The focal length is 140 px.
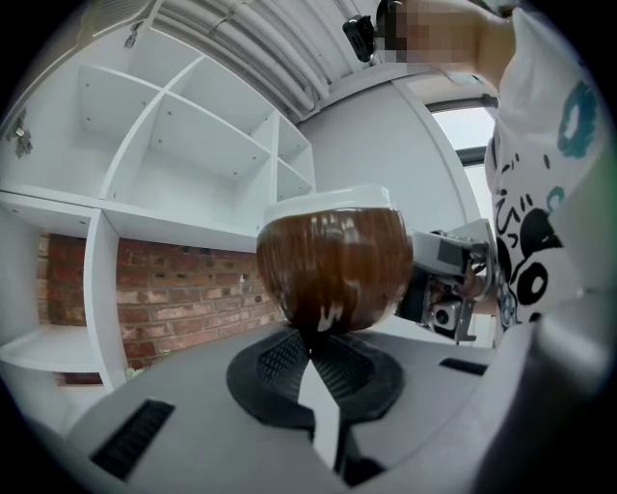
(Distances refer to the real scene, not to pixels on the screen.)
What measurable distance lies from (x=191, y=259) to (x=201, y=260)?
0.039m

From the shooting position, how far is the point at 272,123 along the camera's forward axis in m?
0.522

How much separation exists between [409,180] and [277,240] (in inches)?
39.68

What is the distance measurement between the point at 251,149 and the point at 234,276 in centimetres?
52.2

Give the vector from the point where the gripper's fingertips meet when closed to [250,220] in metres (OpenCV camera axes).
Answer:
(-0.211, -0.143, 0.382)

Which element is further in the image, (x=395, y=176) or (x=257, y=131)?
(x=395, y=176)

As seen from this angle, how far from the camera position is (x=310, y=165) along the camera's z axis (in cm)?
75.3

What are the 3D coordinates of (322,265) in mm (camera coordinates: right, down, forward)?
(7, 10, 72)

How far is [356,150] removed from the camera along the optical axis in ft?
3.163

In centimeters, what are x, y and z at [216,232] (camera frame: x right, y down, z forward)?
(-21.0, -3.2, 30.4)

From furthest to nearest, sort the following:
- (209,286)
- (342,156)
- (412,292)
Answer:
(342,156) → (209,286) → (412,292)

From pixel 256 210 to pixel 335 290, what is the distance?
0.469m

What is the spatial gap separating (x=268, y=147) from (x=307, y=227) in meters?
0.586

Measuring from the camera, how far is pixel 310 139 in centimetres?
123.3

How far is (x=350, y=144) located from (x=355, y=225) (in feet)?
4.137

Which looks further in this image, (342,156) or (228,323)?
(342,156)

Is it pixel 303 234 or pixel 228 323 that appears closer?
pixel 303 234

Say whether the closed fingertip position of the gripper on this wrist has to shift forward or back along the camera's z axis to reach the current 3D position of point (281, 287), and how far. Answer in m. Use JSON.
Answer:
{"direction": "back", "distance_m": 0.025}

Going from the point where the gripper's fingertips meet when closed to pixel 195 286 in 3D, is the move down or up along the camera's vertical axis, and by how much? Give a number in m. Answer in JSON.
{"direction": "down", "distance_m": 0.098}

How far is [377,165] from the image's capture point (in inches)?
34.15

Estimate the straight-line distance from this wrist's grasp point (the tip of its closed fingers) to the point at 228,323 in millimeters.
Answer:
624

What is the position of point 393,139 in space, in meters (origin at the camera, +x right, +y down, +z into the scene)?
(0.611, -0.757, 0.813)

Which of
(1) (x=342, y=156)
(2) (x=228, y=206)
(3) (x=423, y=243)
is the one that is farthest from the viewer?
(1) (x=342, y=156)

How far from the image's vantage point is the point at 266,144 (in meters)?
0.509

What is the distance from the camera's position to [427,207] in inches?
26.99

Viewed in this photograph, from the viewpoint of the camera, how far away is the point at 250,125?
1.952ft

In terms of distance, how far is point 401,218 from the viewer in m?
0.077
